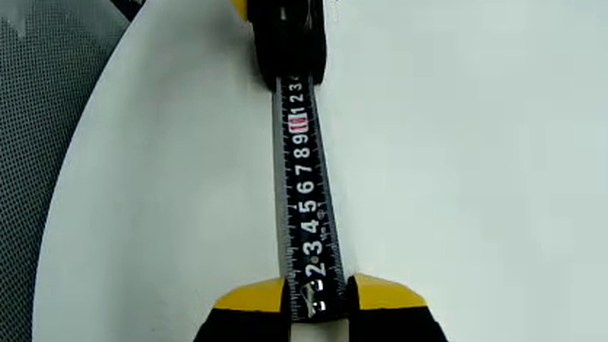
Query: width of the tape measure at (314, 277)? No need to be exact.
Result: The true width of the tape measure at (314, 277) is 2 centimeters.
